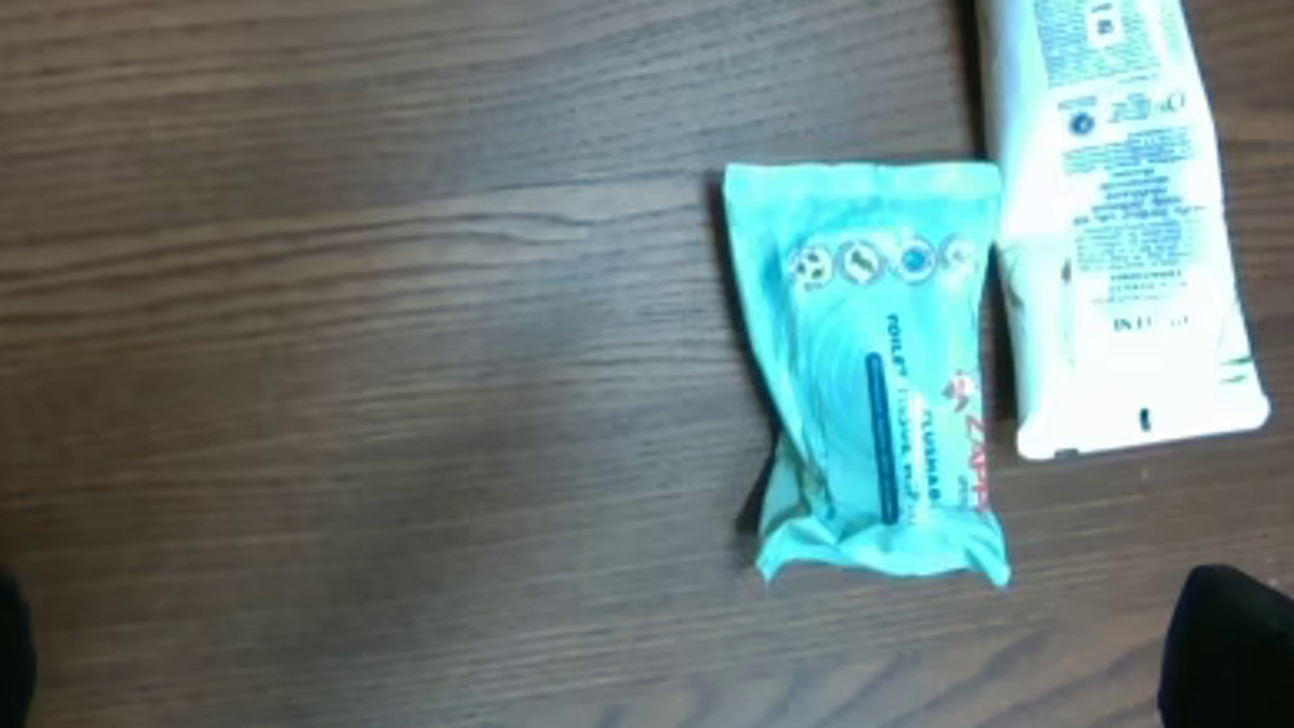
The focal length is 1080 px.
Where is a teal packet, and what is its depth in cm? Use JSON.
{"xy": [859, 237], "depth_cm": 32.4}
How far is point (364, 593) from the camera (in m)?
0.33
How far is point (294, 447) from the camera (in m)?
0.33
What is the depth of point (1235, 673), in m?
0.08
